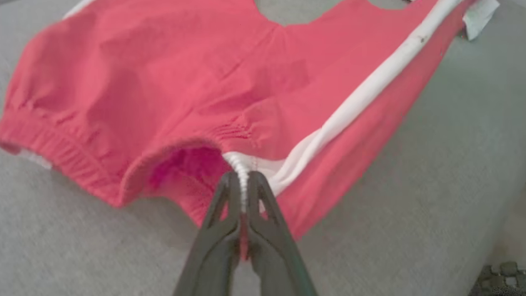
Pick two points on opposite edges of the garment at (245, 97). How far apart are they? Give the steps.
Physical size ≈ 23.0 cm
Opposite edges: (6, 97), (416, 97)
Size in pixels = 416 - 6 = 410 px
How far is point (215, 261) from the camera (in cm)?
7.1
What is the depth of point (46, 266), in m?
0.162
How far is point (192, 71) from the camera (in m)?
0.237
